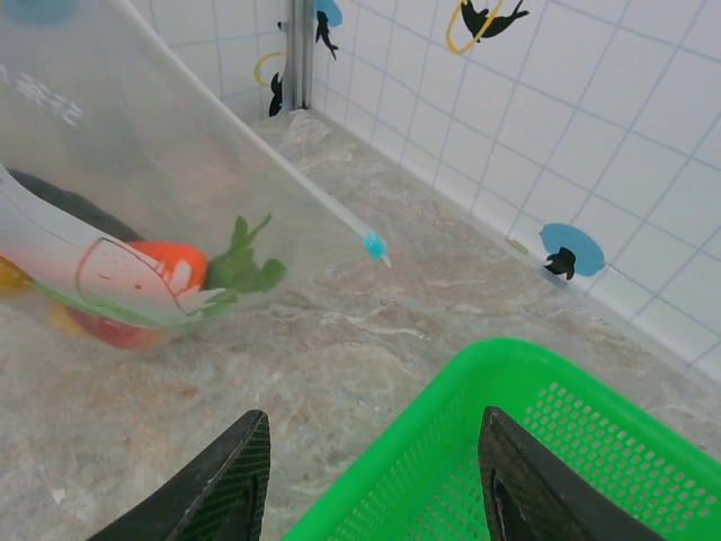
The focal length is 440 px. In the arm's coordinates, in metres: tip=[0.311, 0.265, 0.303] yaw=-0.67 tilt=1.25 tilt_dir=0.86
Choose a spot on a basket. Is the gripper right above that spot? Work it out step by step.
Basket: at (608, 451)
Spot straight below the gripper: below the image
Gap right in the image: about 0.217 m
Gap up in the image: about 0.106 m
Image right, in the arm's axes = (cos(yaw), sin(yaw)) = (cos(-0.67), sin(-0.67)) = (0.784, -0.621)
Image up, in the arm's axes = (-sin(yaw), cos(yaw)) = (0.621, 0.784)
Move = gap right * image right + gap up * image up = 0.217 * (0.784, -0.621) + 0.106 * (0.621, 0.784) = (0.236, -0.052) m
New position = tip + move = (0.311, 0.265) + (0.236, -0.052) = (0.547, 0.213) m
Distance to move = sqrt(0.236^2 + (-0.052)^2) = 0.242 m
Lined up (within 0.02 m)? 0.242 >= 0.02, so no
